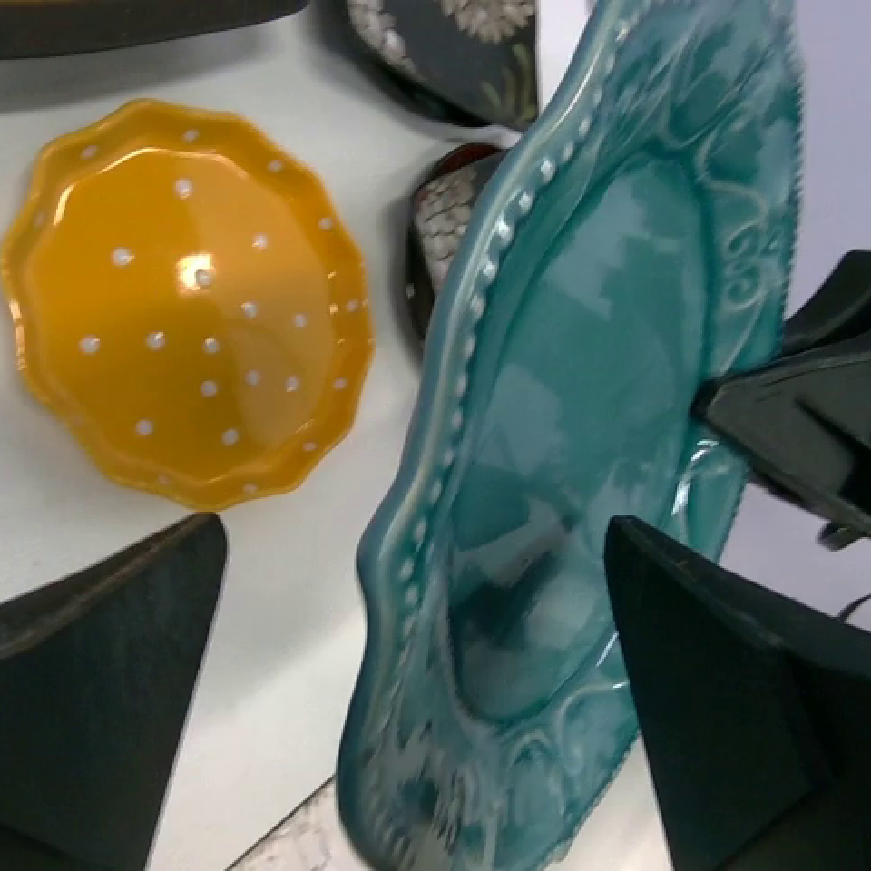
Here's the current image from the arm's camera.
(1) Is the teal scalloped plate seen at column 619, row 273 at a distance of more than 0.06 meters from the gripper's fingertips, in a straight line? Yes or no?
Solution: yes
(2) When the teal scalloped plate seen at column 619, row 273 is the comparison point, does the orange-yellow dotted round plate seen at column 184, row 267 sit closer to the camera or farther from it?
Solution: farther
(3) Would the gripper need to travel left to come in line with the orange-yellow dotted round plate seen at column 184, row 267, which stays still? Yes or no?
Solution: yes
